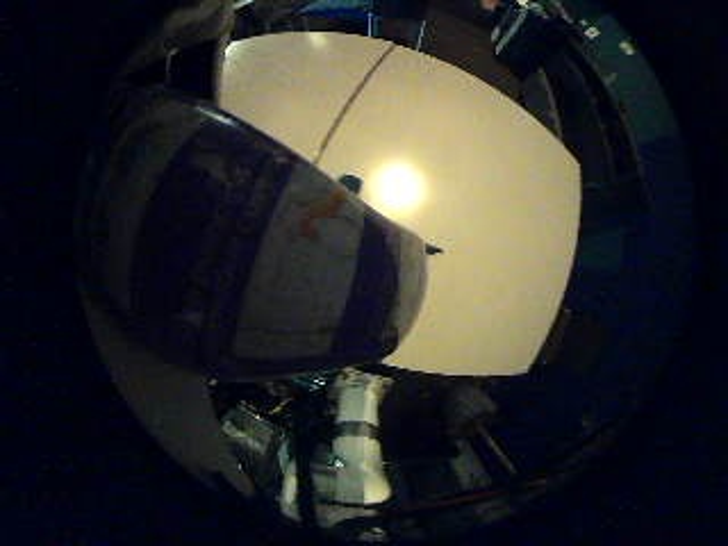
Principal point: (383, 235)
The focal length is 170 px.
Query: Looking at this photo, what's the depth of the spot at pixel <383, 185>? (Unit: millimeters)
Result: Roughly 345 mm.
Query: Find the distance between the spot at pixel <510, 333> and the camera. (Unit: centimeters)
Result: Roughly 32.0 cm.
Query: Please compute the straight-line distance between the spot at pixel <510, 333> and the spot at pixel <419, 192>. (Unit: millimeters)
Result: Roughly 413 mm.
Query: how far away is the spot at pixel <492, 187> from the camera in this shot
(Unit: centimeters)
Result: Roughly 34.9 cm.
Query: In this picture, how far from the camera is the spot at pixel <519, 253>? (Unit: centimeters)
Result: Roughly 33.8 cm.
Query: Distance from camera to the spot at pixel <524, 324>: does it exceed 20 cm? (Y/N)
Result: Y.
